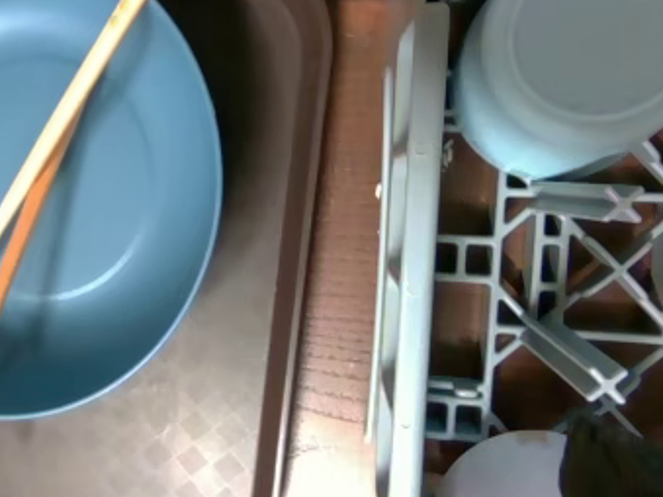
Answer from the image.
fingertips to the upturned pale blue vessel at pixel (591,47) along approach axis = 9.5 cm
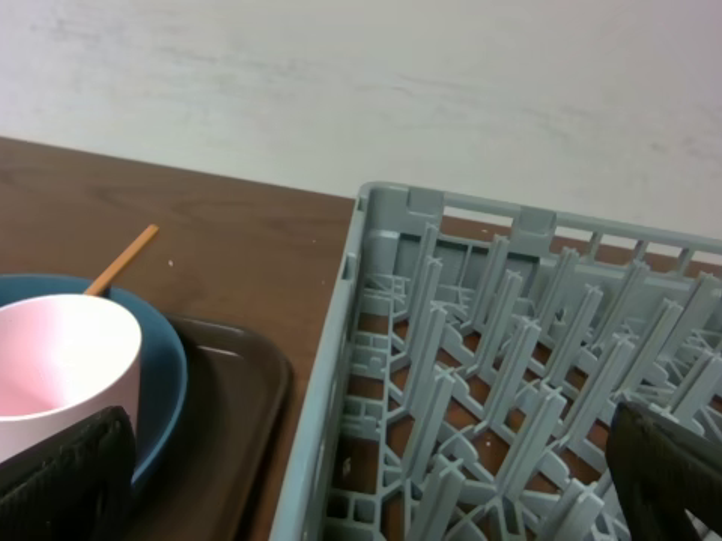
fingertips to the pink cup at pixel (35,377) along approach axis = 12.0 cm
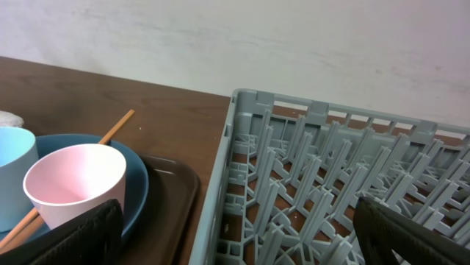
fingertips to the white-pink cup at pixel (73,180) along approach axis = 12.1 cm
